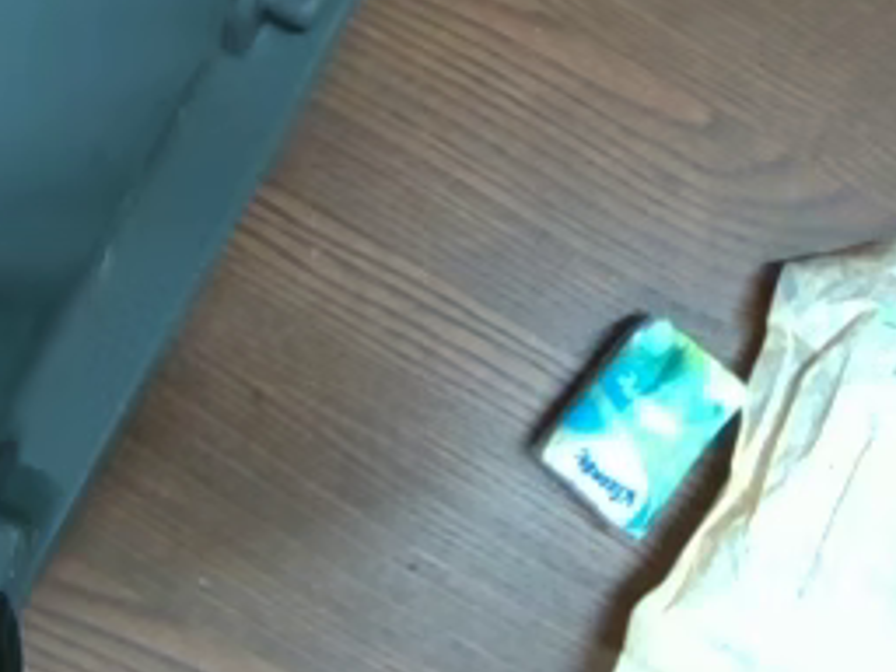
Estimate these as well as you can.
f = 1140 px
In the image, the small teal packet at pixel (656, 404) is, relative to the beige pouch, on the left.
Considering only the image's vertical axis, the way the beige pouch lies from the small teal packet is down.
